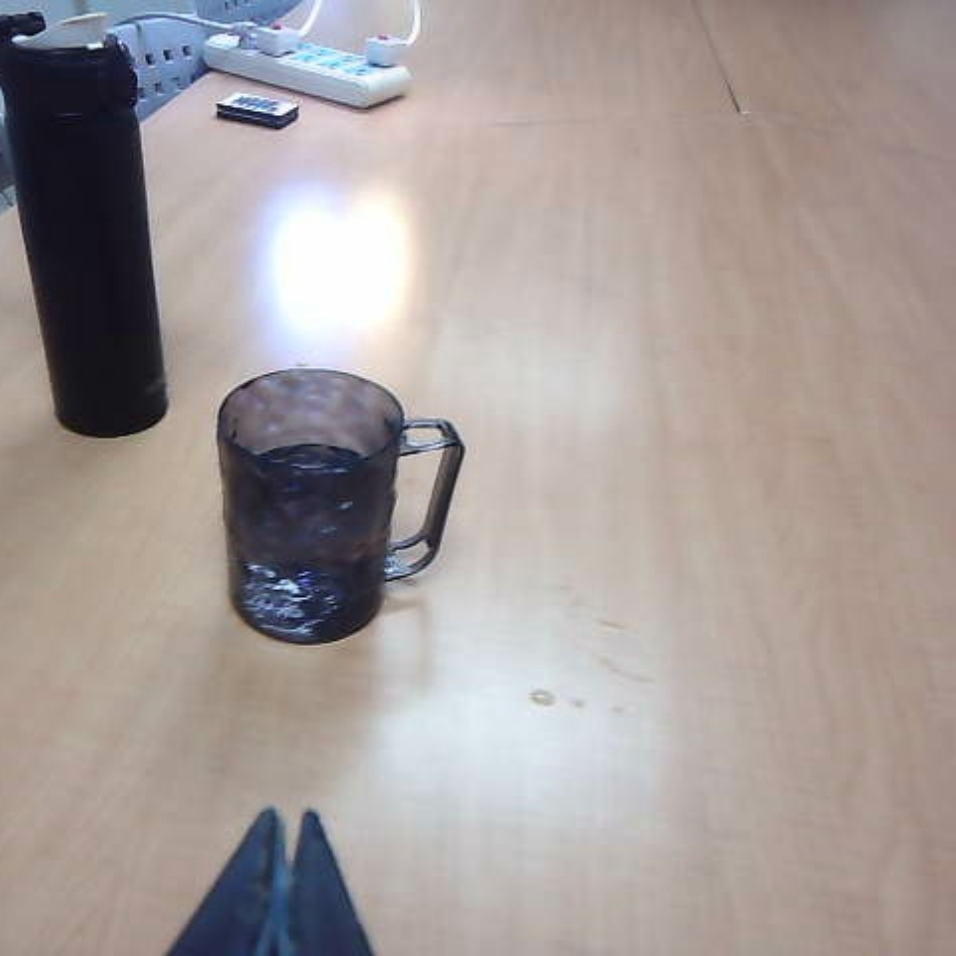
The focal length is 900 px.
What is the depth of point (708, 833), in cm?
33.2
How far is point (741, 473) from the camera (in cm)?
51.9
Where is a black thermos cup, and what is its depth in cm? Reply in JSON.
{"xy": [66, 94], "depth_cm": 41.8}
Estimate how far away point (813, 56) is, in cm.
146.2
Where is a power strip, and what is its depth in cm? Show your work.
Position in the image: (319, 70)
Edges: (205, 43), (404, 92)
Apparent size = sqrt((404 - 205)**2 + (92 - 43)**2) = 205 px
Actual size ~ 28.1 cm
Depth = focal length * actual size / apparent size = 900 * 28.1 / 205 = 123.4 cm
